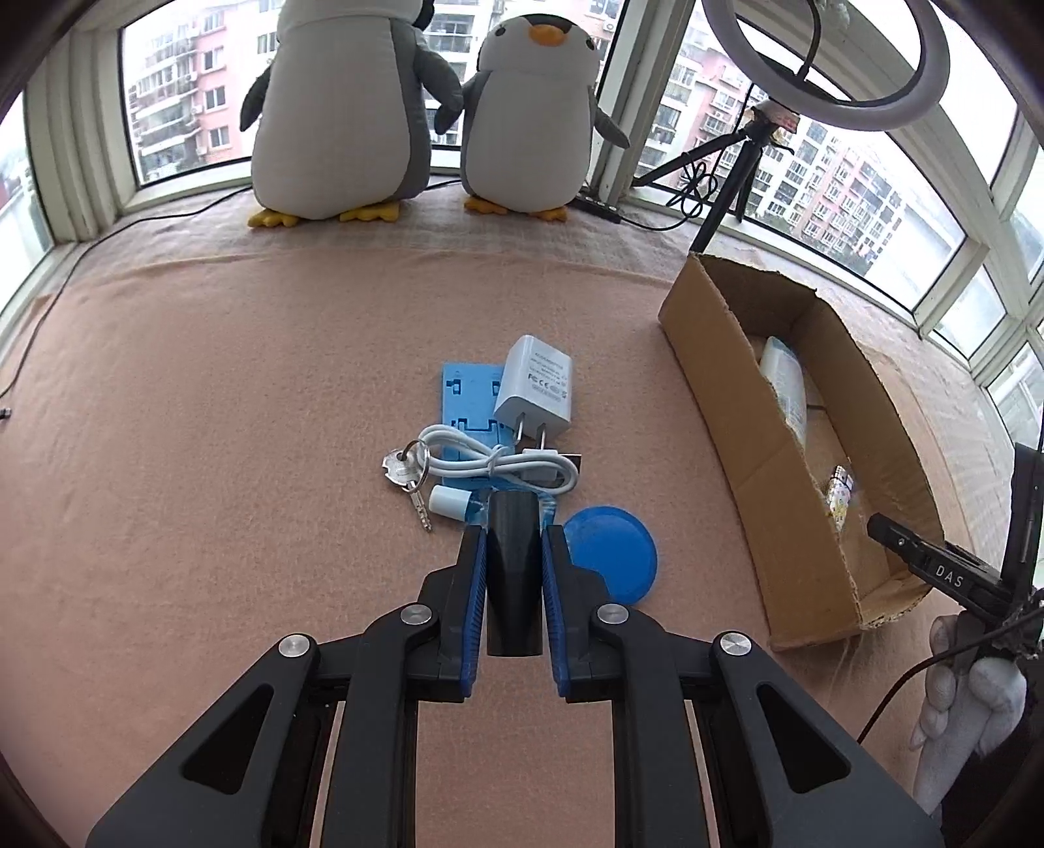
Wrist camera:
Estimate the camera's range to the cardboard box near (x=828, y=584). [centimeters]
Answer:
I'd say 12.9 cm.
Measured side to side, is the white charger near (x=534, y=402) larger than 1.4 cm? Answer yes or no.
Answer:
Yes.
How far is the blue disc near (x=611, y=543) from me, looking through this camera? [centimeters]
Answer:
Its depth is about 16.7 cm.
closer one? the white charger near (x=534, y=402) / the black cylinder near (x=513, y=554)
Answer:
The black cylinder, I think.
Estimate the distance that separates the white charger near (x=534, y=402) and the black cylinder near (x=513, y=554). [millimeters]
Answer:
88 mm
